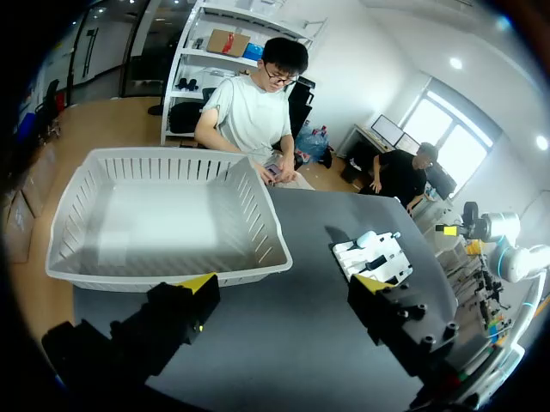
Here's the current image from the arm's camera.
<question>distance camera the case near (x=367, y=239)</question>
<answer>367 millimeters.</answer>
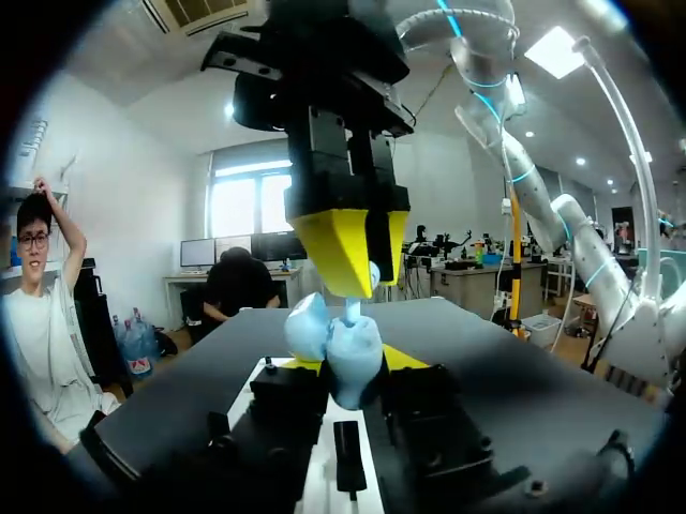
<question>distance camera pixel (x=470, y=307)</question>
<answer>1489 millimeters.</answer>
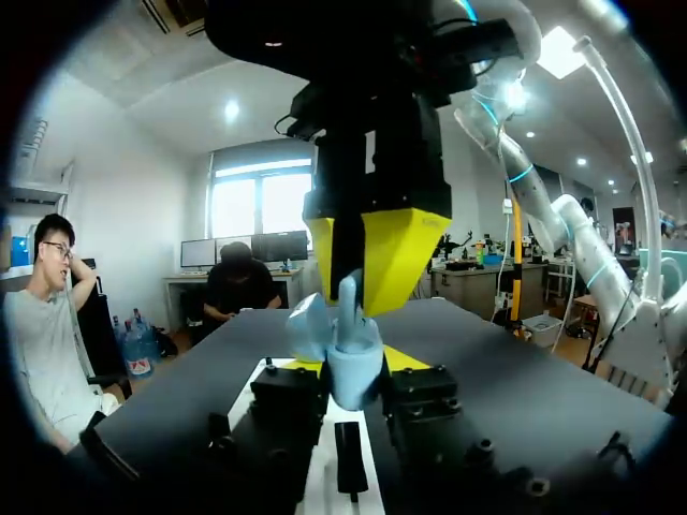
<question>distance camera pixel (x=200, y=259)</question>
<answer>2250 millimeters.</answer>
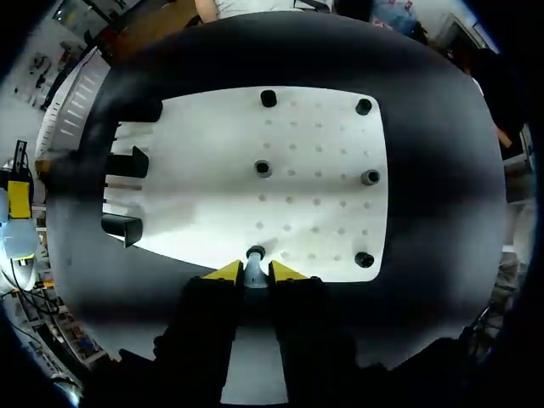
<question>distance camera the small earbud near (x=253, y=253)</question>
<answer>123 millimeters.</answer>
